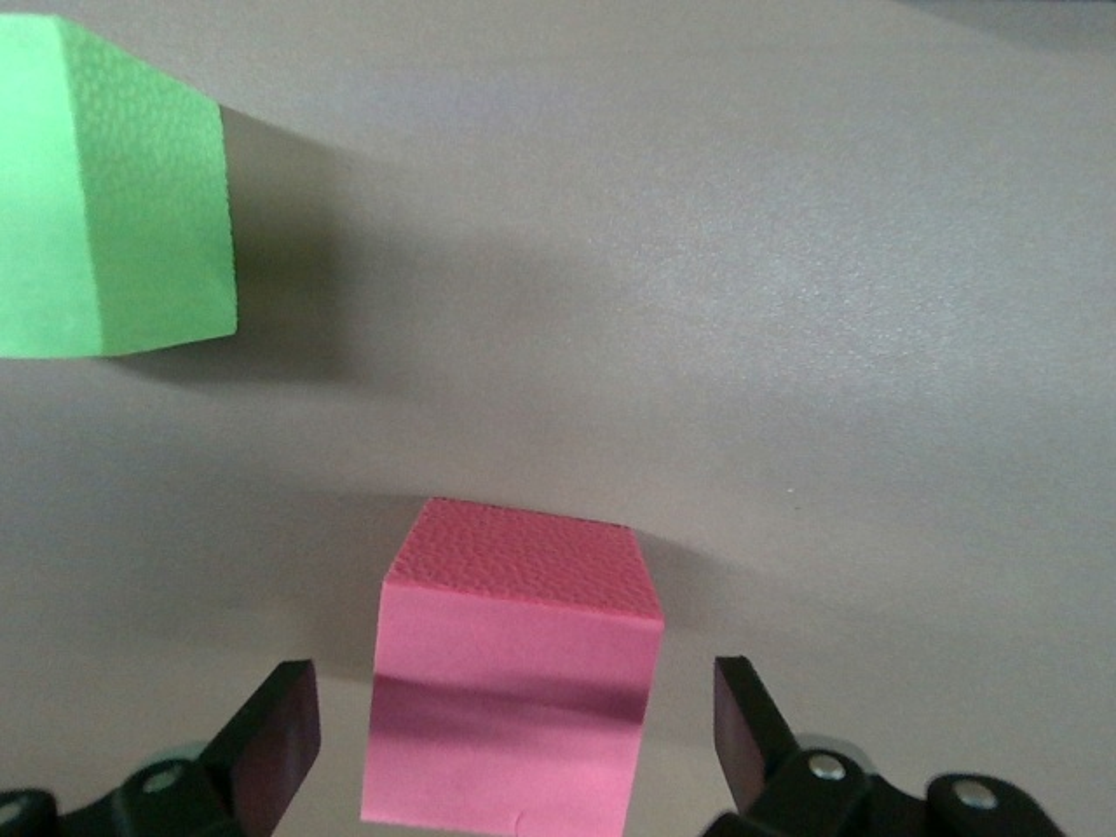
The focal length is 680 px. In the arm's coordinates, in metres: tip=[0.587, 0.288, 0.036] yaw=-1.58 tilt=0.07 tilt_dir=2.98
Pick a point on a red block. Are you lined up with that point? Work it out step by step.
Red block: at (515, 687)
Going straight down, the gripper lands at: (517, 666)
Offset right in the image ≈ 0.000 m
Offset up in the image ≈ 0.006 m, ignoring height (the point only appears below the landing spot because of the viewpoint)
Image right, in the arm's axes = (cos(yaw), sin(yaw)) = (cos(-1.58), sin(-1.58)) = (-0.009, -1.000)
Image up, in the arm's axes = (-sin(yaw), cos(yaw)) = (1.000, -0.009)
Move = offset right × image right + offset up × image up = 0.000 × (-0.009, -1.000) + 0.006 × (1.000, -0.009) = (0.006, 0.000) m
Goal = tip + move = (0.587, 0.288) + (0.006, 0.000) = (0.593, 0.288) m
Length of the move = √(0.006² + 0.000²) = 0.006 m
Lined up (within 0.02 m)? 0.006 < 0.02, so yes
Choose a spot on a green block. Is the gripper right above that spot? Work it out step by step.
Green block: at (114, 194)
Going straight down, the gripper lands at: (517, 666)
Offset right in the image ≈ -0.075 m
Offset up in the image ≈ 0.109 m
Image right, in the arm's axes = (cos(yaw), sin(yaw)) = (cos(-1.58), sin(-1.58)) = (-0.009, -1.000)
Image up, in the arm's axes = (-sin(yaw), cos(yaw)) = (1.000, -0.009)
Move = offset right × image right + offset up × image up = -0.075 × (-0.009, -1.000) + 0.109 × (1.000, -0.009) = (0.110, 0.074) m
Goal = tip + move = (0.587, 0.288) + (0.110, 0.074) = (0.697, 0.362) m
Length of the move = √(0.110² + 0.074²) = 0.133 m
Lined up (within 0.02 m)? 0.133 ≥ 0.02, so no
